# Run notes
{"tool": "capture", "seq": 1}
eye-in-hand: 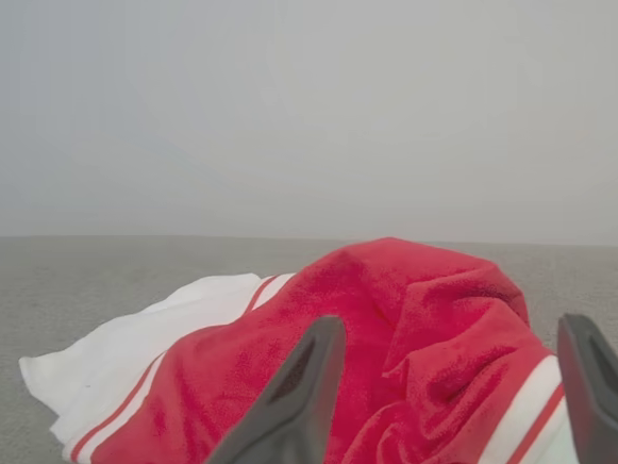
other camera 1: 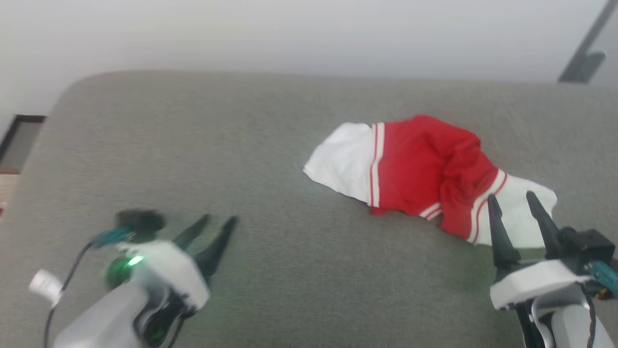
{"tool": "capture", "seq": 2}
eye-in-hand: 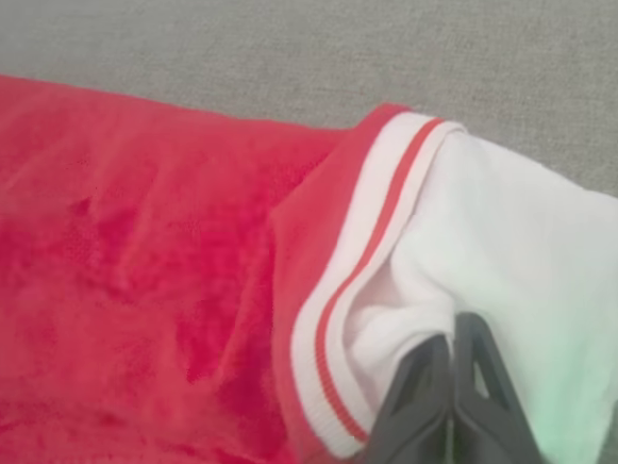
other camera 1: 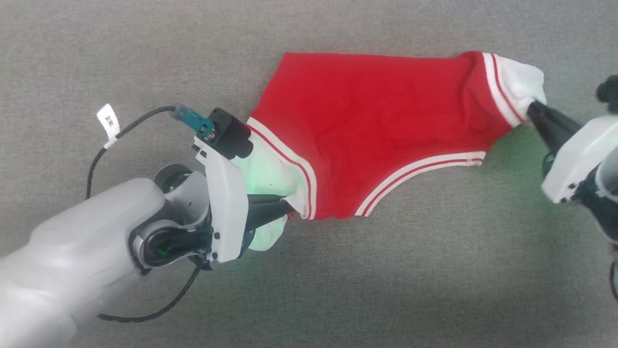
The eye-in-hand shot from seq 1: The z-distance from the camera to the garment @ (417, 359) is 19.9 cm.
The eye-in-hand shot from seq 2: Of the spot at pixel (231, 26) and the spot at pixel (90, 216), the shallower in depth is the spot at pixel (90, 216).
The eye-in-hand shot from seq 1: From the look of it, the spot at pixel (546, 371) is 17.8 cm from the camera.
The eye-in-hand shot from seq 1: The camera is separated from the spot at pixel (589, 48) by 43.8 cm.
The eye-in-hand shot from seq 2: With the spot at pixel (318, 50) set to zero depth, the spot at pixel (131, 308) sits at -8.5 cm.
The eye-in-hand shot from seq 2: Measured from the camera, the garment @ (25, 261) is 18.8 cm away.
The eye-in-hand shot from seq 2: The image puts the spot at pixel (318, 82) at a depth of 24.3 cm.
